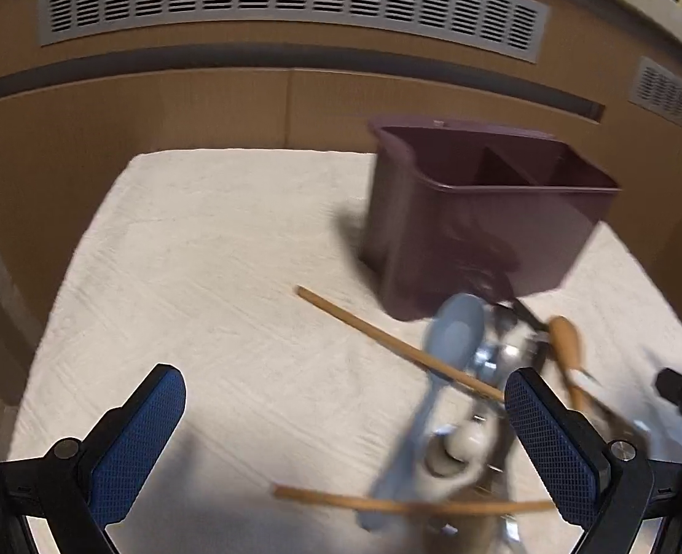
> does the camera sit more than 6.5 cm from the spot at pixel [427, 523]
yes
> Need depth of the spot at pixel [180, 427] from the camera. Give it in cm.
16.9 cm.
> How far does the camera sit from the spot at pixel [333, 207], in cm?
It's about 32.8 cm away.
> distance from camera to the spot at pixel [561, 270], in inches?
10.6 in, roughly.
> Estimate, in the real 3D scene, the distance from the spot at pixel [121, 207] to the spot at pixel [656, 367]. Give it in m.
Straight line: 0.477 m.
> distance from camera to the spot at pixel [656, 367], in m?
The camera is 0.225 m from the spot at pixel [656, 367].
